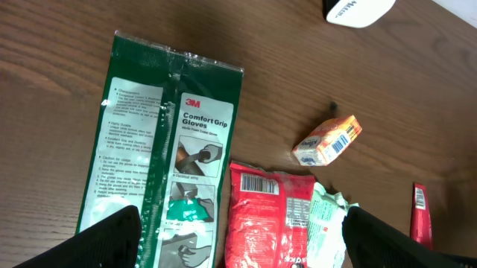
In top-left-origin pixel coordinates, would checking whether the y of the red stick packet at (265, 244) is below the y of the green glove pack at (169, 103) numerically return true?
no
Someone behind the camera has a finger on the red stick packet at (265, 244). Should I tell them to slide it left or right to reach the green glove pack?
left
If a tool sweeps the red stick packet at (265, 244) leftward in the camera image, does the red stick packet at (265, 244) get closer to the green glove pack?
yes
